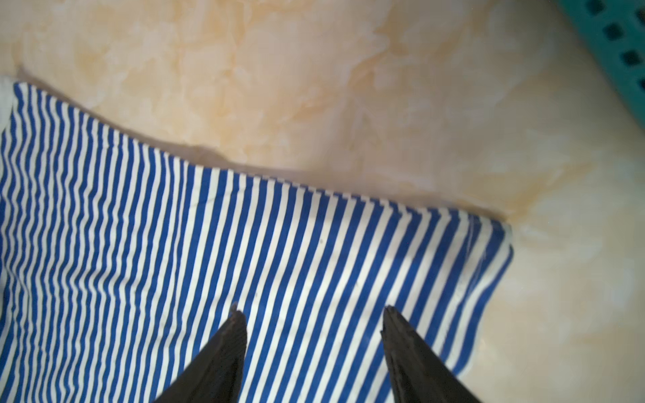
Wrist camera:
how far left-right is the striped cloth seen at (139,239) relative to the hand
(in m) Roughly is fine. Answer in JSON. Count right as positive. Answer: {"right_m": -0.12}
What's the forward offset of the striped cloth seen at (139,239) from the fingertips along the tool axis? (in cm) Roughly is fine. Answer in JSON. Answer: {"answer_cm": 7}
